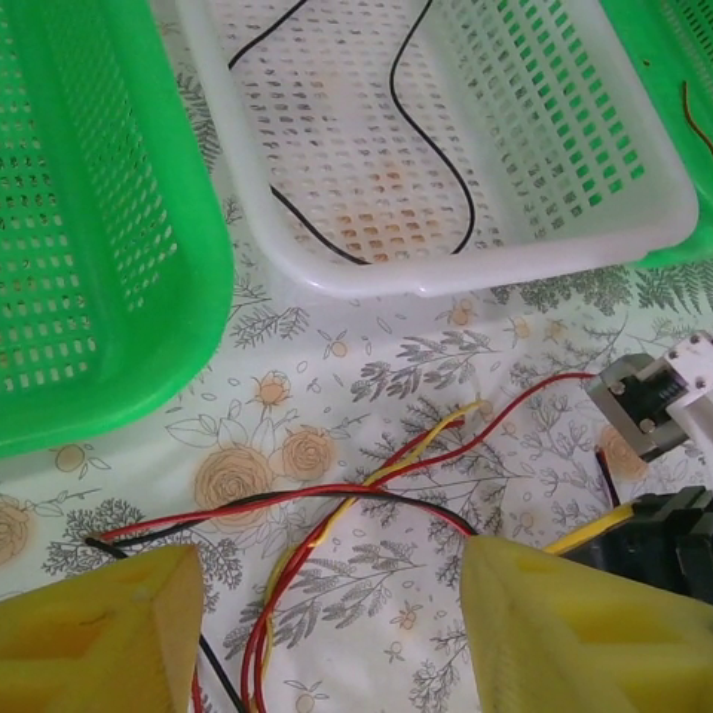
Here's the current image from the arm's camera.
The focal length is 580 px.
Which way the white basket @ x=522, y=88 moves to reach the green basket @ x=37, y=274, left or right in the image: left.
In image terms, the vertical direction the white basket @ x=522, y=88 must move to reach the green basket @ x=37, y=274 is down.
